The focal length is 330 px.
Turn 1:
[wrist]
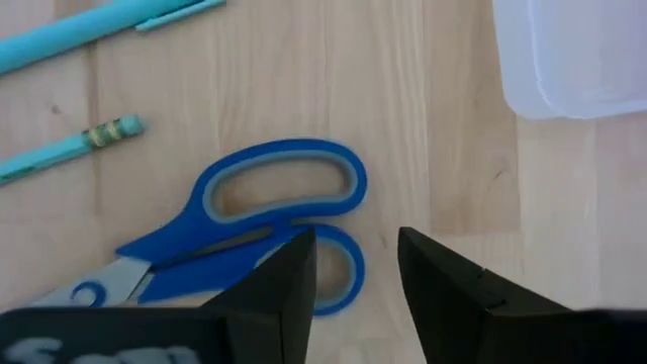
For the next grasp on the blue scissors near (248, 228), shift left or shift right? Left
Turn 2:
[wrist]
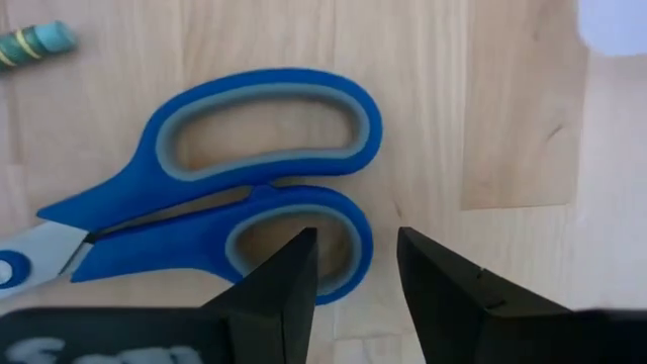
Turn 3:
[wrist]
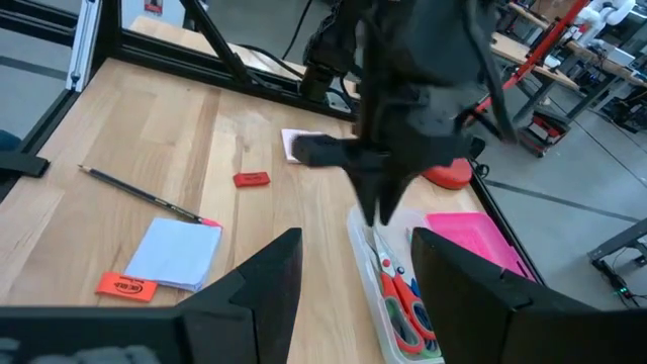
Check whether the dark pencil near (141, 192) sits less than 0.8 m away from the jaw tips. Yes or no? Yes
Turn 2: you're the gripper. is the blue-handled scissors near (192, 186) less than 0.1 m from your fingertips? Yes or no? Yes
